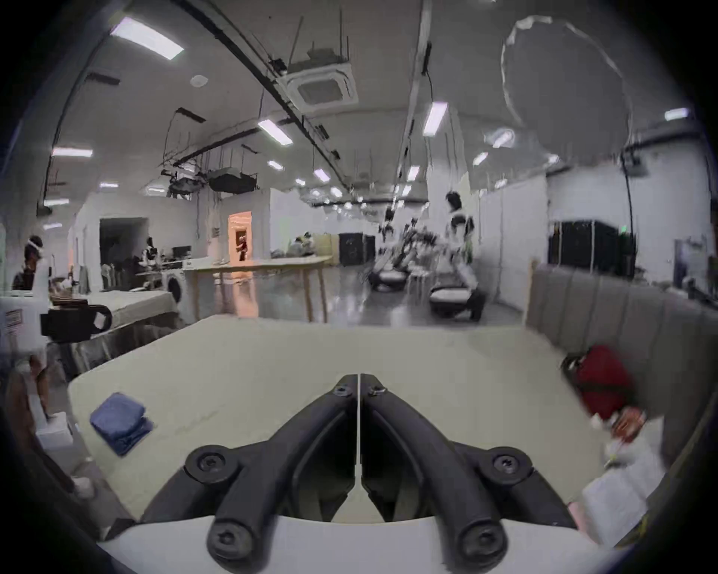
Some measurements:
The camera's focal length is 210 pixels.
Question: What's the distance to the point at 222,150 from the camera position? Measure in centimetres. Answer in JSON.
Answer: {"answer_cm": 564.8}

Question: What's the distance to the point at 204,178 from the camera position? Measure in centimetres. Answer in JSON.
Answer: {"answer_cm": 537.6}

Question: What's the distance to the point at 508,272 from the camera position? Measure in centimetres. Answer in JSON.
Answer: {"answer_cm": 265.3}

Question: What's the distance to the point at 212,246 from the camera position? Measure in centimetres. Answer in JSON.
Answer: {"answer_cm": 648.0}

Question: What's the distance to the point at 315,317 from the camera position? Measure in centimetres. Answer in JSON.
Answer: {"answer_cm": 279.1}

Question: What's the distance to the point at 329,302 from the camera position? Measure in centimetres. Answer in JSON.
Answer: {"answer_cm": 356.1}

